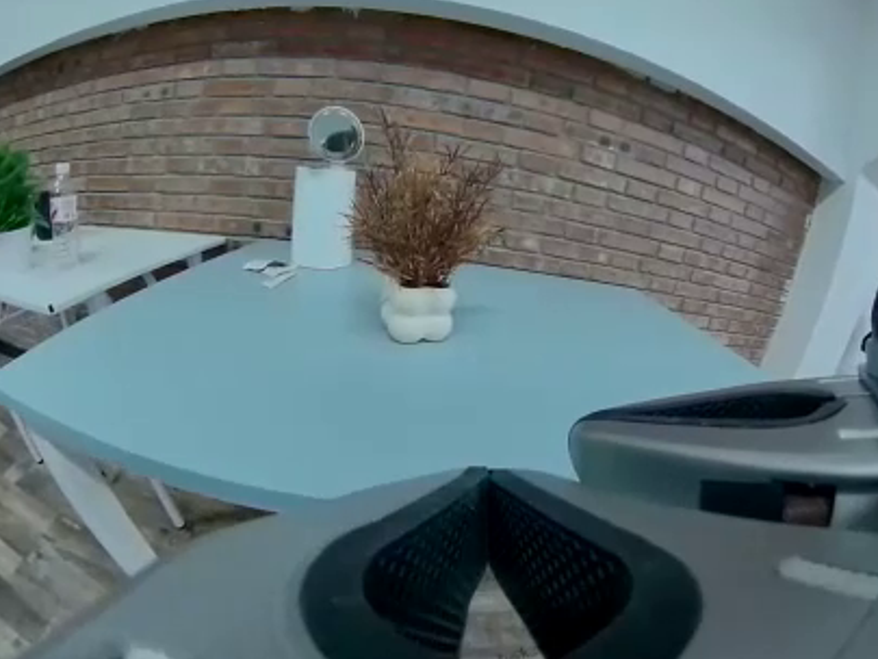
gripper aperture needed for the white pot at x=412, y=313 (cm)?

My estimate is 9.2 cm.

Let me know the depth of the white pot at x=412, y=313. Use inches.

About 16.3 in from the camera.

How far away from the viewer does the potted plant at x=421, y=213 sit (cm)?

That's 36.1 cm.

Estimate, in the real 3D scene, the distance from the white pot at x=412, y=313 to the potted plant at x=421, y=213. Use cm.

Somewhere around 12.7 cm.

